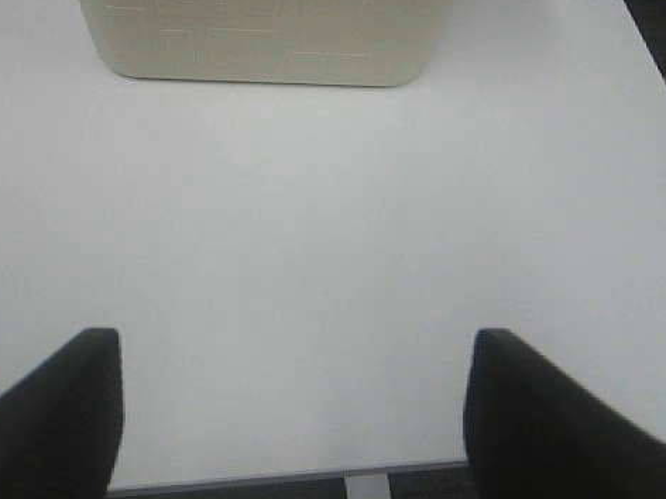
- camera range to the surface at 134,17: 0.365 m
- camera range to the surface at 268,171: 0.386 m
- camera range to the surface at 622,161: 0.410 m
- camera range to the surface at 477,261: 0.371 m
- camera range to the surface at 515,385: 0.102 m
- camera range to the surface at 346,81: 0.414 m
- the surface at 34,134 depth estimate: 0.383 m
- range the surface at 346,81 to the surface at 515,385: 0.334 m
